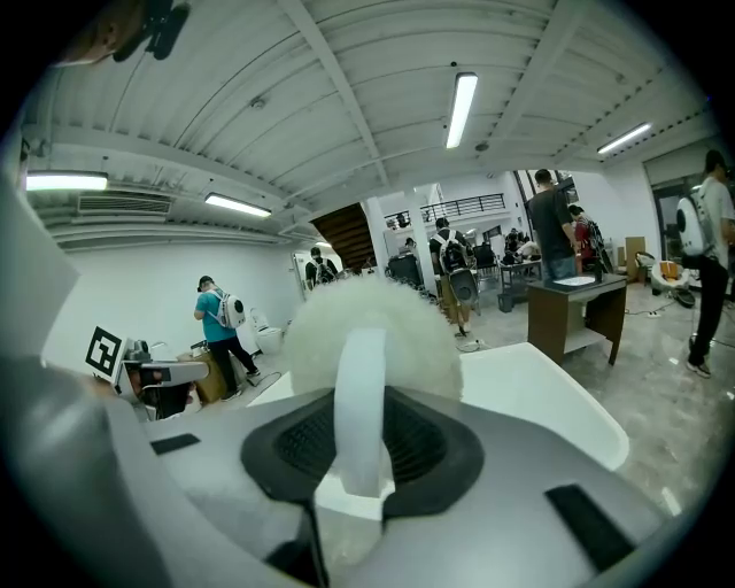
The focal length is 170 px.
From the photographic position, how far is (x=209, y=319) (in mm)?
1636

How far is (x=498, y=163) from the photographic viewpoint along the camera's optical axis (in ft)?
7.479

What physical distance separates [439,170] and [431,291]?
2268mm

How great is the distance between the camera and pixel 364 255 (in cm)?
497.3

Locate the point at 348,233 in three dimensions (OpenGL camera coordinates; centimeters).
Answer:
(-50.6, 168.0, -425.7)

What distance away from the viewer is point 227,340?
1.854m

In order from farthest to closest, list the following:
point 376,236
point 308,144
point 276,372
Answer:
point 376,236
point 276,372
point 308,144

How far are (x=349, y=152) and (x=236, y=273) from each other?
3011 millimetres

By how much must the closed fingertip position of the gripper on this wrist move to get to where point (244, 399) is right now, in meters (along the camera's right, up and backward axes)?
(-1.457, -1.128, -1.502)

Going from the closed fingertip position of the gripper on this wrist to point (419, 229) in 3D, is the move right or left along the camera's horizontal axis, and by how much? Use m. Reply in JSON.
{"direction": "right", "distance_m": 0.935}

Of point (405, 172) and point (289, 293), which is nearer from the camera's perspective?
point (405, 172)

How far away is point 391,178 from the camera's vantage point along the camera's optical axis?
9.262 ft

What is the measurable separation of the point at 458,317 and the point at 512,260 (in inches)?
58.46

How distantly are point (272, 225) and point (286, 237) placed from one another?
0.496 metres

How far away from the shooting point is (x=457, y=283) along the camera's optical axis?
1.980 metres

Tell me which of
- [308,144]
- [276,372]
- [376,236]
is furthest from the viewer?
[376,236]

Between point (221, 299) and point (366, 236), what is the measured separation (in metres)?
3.563

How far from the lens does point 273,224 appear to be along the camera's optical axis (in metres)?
3.460

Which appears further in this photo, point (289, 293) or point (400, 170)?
point (289, 293)

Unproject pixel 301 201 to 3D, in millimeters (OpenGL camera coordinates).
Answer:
(-1274, 1862, -2919)

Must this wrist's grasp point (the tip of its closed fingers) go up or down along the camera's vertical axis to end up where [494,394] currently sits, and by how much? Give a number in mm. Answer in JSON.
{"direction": "down", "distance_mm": 313}

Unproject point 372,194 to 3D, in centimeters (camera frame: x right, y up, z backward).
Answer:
(8.4, 199.1, -299.4)

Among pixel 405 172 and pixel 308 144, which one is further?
pixel 405 172

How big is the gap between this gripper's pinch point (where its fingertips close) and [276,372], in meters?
2.802

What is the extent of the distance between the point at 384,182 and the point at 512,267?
2.645 m

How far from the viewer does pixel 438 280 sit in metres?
2.980

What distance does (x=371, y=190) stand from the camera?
2911mm
